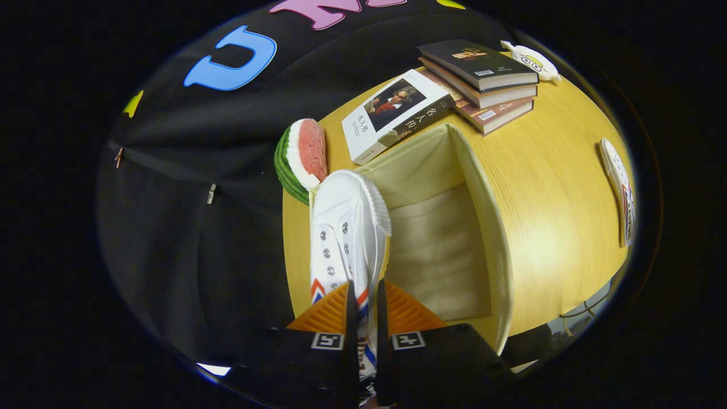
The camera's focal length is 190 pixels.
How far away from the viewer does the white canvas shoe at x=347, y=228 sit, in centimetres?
13.7 centimetres, roughly.
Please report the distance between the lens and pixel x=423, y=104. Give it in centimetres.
Roughly 29.2 centimetres from the viewpoint.
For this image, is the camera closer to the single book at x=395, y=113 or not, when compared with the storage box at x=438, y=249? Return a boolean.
False
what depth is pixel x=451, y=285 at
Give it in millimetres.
269 millimetres or so.
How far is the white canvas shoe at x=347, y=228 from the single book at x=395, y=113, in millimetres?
328 millimetres or so.
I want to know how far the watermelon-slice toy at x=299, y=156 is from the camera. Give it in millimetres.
About 413 millimetres.
